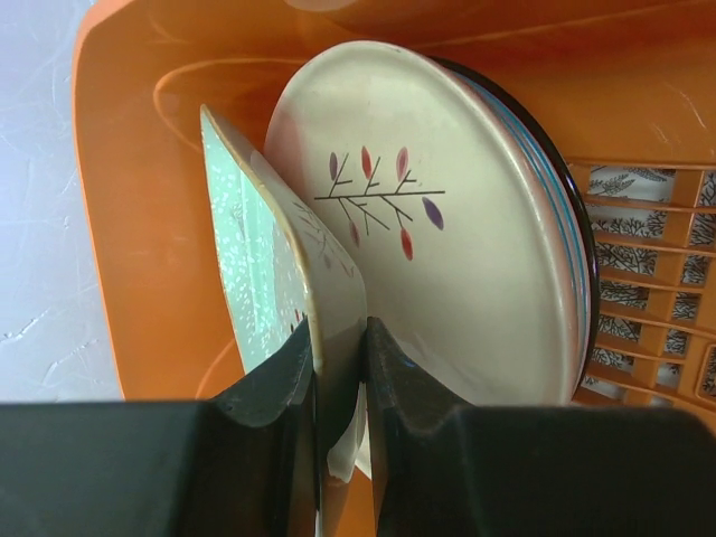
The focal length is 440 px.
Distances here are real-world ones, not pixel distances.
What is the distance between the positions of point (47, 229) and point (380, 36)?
0.276 meters

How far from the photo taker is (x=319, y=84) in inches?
7.50

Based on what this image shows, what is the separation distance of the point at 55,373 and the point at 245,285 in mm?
185

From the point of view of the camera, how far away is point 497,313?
0.141 m

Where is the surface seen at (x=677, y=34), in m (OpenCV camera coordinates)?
(0.111, -0.081, 0.147)

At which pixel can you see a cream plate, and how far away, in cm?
(448, 235), 15.3 cm

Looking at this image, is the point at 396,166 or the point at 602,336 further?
the point at 602,336

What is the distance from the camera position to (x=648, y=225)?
179mm

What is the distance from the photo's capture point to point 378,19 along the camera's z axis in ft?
0.533

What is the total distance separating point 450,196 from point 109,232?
213mm

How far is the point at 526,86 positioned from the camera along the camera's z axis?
196 mm

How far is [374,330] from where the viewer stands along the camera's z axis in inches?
4.94

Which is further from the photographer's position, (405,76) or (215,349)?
(215,349)

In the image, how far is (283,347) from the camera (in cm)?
11.1

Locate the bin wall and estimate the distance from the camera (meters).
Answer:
(145,168), 0.266 meters

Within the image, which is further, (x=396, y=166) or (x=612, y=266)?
(x=612, y=266)

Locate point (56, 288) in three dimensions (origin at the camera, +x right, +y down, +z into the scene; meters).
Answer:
(-0.214, 0.011, 0.317)

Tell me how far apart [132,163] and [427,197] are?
19.2 centimetres

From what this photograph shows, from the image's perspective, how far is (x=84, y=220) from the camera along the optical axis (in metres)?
0.330
